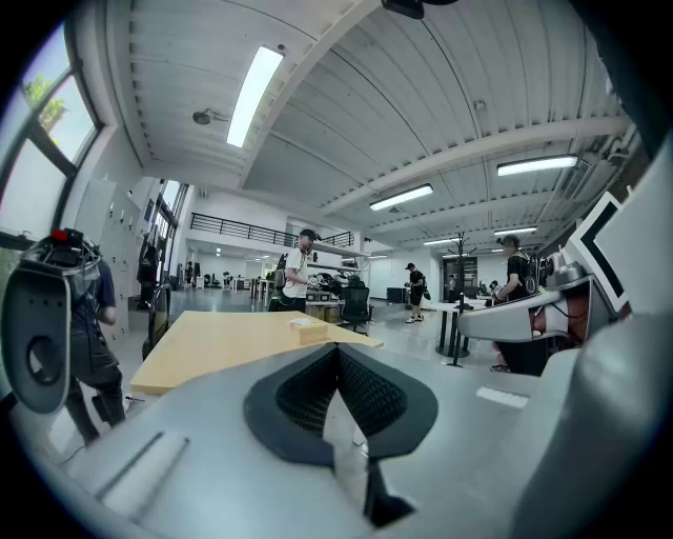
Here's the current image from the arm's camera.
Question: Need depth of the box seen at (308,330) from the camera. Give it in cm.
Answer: 72.3 centimeters from the camera.

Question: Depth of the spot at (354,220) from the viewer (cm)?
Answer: Around 443.7 centimeters.

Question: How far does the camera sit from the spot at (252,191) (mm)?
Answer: The depth is 2696 millimeters.

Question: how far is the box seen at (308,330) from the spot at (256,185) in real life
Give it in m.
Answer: ~3.100 meters

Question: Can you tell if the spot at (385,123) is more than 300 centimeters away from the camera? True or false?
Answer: false

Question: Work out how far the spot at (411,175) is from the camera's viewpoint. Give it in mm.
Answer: 2059 millimeters, roughly.

